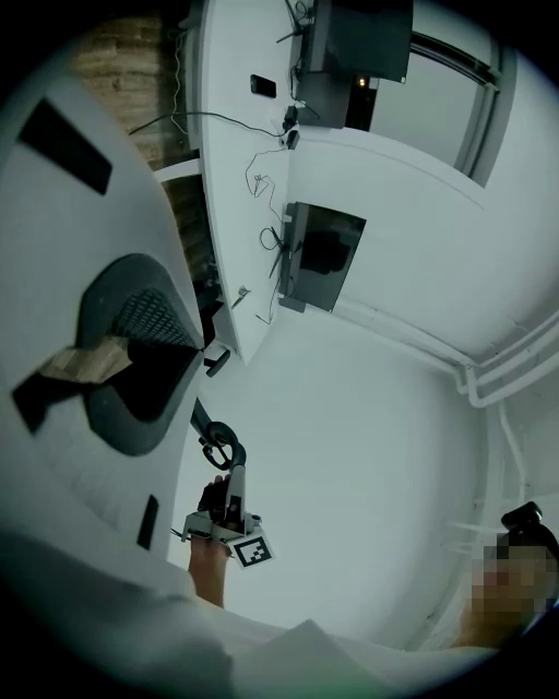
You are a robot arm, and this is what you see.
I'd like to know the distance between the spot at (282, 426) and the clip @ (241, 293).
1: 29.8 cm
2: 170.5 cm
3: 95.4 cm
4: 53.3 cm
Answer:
3
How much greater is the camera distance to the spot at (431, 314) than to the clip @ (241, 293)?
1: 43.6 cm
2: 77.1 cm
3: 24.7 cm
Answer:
3
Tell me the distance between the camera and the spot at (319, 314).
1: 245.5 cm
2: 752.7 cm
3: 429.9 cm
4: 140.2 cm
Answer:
4
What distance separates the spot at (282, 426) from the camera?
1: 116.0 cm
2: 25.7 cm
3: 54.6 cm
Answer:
1
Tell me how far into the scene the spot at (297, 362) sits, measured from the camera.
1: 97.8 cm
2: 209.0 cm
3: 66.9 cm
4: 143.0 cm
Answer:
4
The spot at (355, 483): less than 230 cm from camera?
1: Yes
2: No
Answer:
1
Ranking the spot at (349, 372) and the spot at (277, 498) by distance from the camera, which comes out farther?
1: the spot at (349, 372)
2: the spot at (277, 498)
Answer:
1
